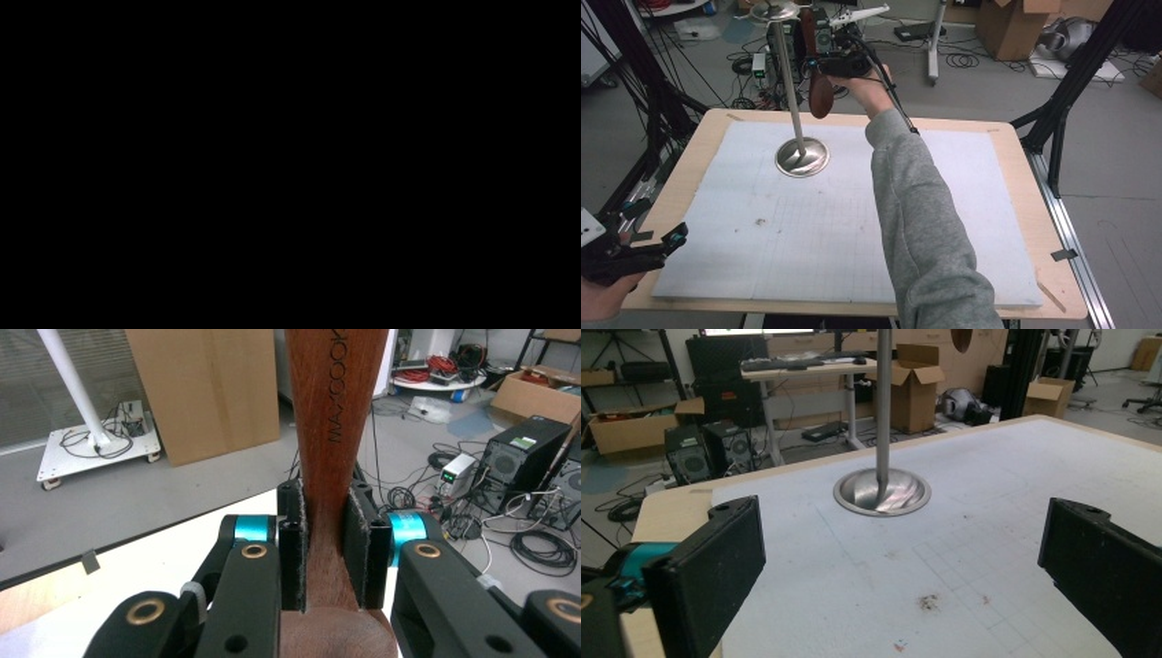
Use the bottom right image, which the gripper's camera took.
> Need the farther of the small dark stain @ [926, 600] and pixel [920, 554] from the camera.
pixel [920, 554]
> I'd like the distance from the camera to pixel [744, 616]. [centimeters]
about 27.4 cm
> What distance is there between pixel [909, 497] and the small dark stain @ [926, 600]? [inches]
about 7.2 in
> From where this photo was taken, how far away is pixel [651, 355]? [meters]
about 2.512 m
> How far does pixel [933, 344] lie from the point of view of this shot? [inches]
about 113.8 in
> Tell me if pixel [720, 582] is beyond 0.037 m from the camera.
yes
